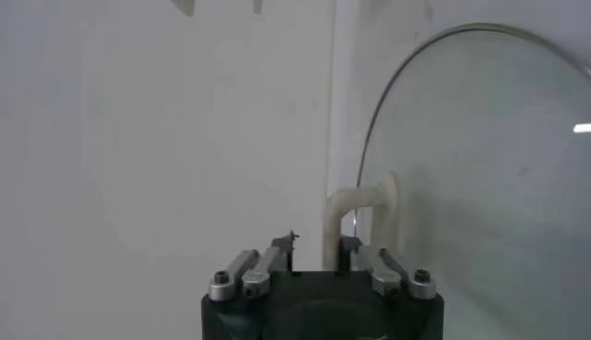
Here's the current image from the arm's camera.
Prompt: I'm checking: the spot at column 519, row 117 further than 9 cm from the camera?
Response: yes

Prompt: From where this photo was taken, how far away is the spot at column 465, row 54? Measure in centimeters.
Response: Close to 18.2 cm.

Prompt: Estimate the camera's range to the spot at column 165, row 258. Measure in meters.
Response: Approximately 0.515 m.

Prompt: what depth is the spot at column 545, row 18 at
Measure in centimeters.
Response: Roughly 13.3 cm from the viewpoint.

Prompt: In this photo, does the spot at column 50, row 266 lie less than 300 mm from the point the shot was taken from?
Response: no

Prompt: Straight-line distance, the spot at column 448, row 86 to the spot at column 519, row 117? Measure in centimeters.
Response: Close to 6.3 cm.

